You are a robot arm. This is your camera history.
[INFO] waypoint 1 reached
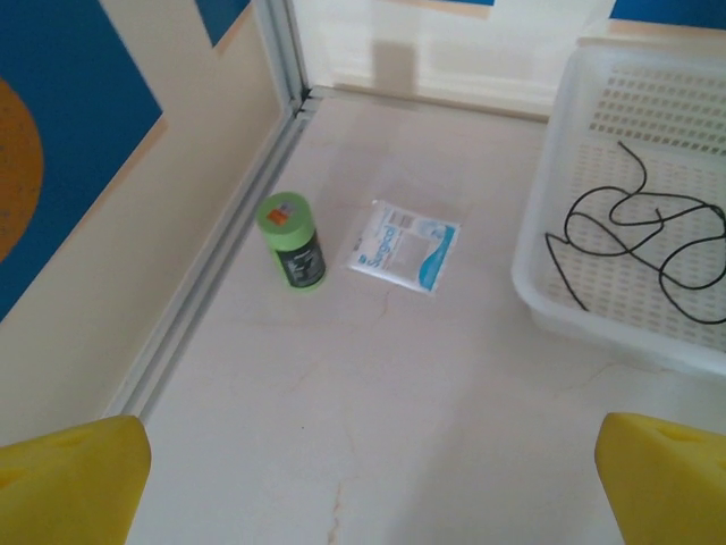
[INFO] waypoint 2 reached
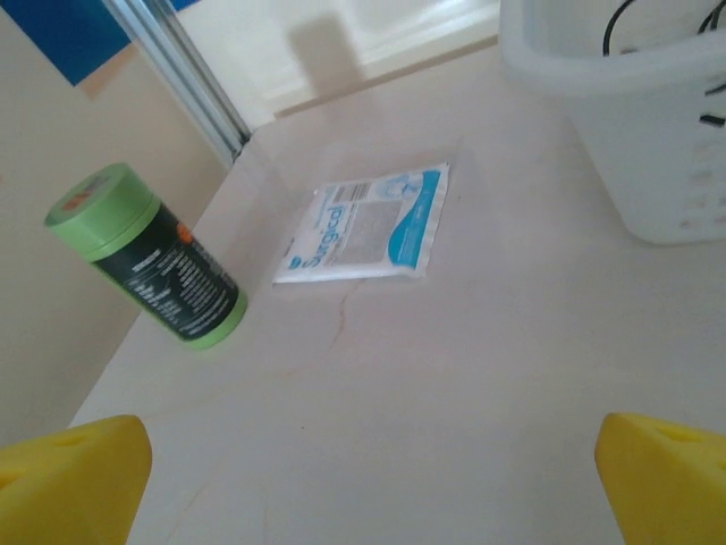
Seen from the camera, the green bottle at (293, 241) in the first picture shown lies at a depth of 39.8 centimetres.
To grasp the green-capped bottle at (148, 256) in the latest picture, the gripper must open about 4.7 centimetres.
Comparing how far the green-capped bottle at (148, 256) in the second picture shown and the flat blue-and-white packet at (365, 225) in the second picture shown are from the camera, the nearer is the green-capped bottle.
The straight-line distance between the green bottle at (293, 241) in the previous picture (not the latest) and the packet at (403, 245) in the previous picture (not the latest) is 14.1 centimetres.
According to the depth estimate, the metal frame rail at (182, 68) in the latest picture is 48.6 centimetres from the camera.
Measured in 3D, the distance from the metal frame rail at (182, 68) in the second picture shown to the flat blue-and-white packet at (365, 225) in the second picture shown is 34.8 centimetres.
